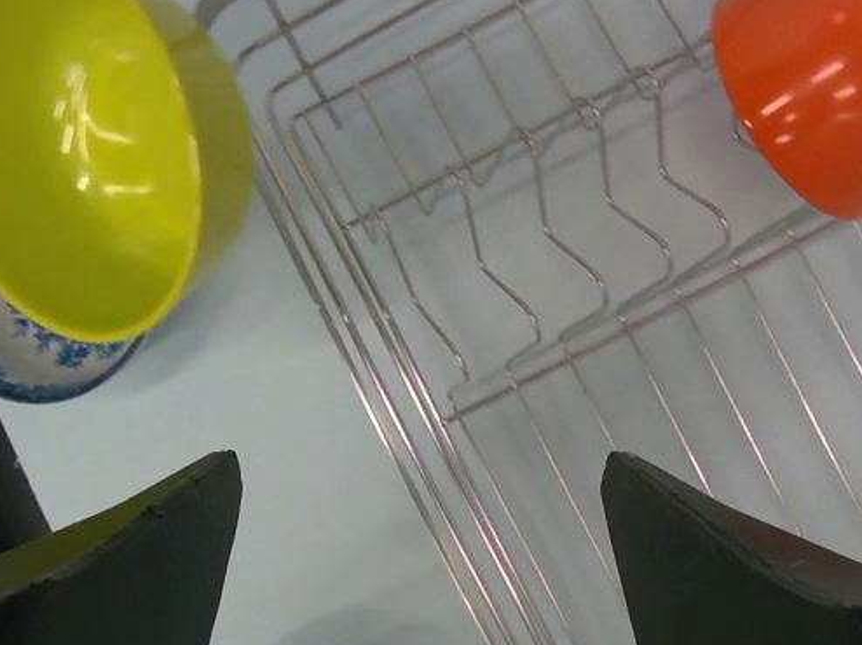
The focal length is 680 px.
**Straight-line distance, gripper fingertips to the patterned bowl at (21, 361)?**
10.9 inches

**Side of the dish rack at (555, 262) with respect to the end effector: left or right?**
right

**From this vantage point, how far off is the dish rack?**
14.1 inches

**whats the distance to the yellow bowl at (79, 108) from the gripper fingers**
7.4 inches

